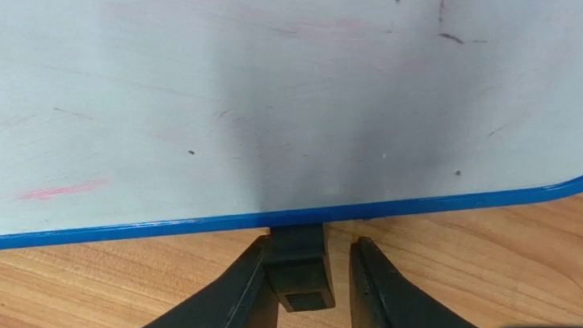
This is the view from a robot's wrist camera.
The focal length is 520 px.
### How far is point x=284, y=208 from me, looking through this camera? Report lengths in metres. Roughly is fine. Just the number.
0.14

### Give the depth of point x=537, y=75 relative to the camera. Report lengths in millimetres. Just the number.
114

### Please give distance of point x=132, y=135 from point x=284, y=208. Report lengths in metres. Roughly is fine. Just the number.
0.04

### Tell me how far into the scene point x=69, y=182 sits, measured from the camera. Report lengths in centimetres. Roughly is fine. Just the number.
13

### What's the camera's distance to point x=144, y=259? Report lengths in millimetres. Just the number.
157

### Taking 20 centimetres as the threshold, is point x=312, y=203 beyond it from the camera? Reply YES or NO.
NO.

